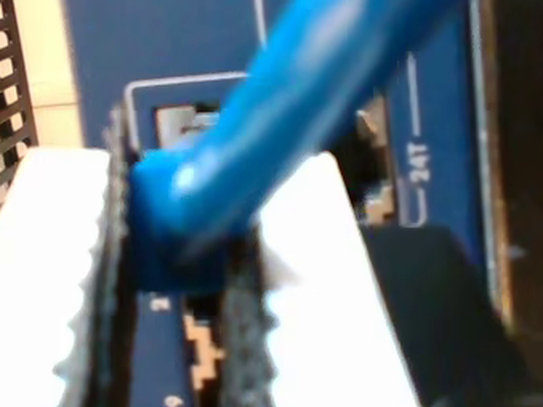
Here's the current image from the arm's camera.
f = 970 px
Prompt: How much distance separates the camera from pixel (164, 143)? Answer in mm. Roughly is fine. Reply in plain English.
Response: Roughly 118 mm.

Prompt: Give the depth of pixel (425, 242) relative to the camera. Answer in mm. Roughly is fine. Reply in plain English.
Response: The depth is 94 mm.

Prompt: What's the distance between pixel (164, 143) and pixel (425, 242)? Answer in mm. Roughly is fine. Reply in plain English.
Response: Close to 38 mm.

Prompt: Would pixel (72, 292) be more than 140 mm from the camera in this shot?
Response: no

